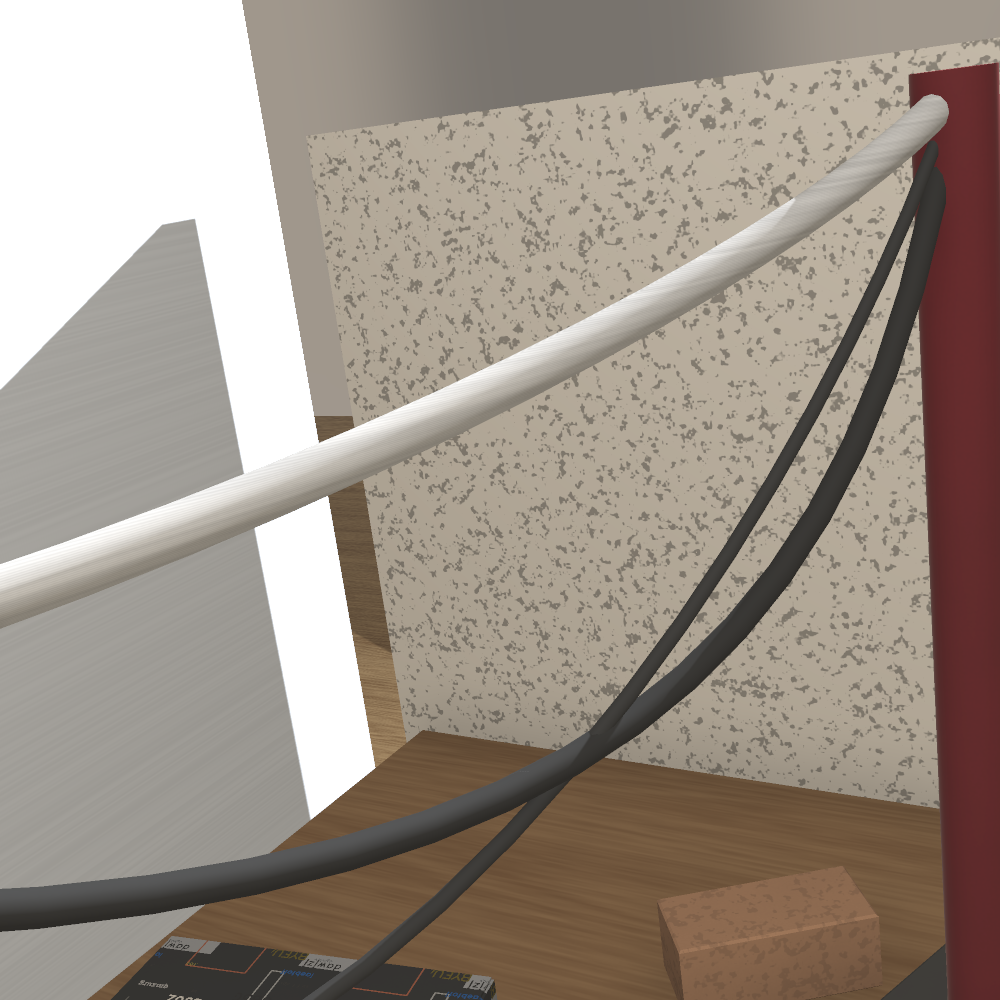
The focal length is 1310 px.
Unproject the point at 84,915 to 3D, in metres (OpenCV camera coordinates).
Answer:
(-0.060, 0.060, 0.190)

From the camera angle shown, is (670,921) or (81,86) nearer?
(670,921)

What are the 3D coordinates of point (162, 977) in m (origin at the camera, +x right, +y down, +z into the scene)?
(-0.125, 0.177, 0.487)

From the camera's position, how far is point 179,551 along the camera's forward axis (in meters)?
0.192

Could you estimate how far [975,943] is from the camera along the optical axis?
0.364 m

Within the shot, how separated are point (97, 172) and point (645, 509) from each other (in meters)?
0.276

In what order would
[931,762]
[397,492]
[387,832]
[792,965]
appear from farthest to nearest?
[397,492] > [931,762] > [792,965] > [387,832]

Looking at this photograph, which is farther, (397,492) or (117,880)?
(397,492)

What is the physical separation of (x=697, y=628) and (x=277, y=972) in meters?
0.229

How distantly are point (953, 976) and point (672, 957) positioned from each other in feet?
0.347

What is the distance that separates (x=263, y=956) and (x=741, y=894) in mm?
179

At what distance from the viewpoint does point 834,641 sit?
55.1 cm

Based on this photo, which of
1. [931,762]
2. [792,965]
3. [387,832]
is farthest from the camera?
[931,762]

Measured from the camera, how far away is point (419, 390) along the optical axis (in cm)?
62.1

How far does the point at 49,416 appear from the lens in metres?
0.541

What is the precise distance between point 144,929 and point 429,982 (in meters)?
0.192

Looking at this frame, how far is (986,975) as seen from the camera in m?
0.366

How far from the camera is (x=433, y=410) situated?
219mm

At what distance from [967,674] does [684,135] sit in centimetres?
26.3

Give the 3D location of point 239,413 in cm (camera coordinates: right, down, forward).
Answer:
(-12.7, -4.2, 63.7)

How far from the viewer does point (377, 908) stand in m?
0.533

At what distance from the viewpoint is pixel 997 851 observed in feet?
1.164
